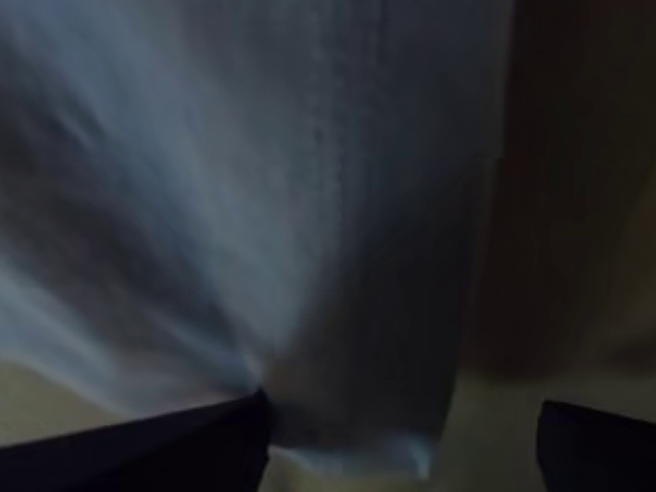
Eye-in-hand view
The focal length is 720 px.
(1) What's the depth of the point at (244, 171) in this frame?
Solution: 87 millimeters.
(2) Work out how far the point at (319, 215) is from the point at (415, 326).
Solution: 25 millimeters.
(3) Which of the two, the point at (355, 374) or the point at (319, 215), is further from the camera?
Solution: The point at (355, 374).
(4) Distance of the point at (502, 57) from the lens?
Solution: 73 millimeters.
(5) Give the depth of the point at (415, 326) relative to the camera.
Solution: 103 millimeters.
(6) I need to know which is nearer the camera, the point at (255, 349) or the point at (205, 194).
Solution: The point at (205, 194).
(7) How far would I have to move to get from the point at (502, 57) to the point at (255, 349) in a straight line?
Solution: 62 millimeters.
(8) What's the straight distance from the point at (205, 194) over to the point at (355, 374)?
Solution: 39 millimeters.
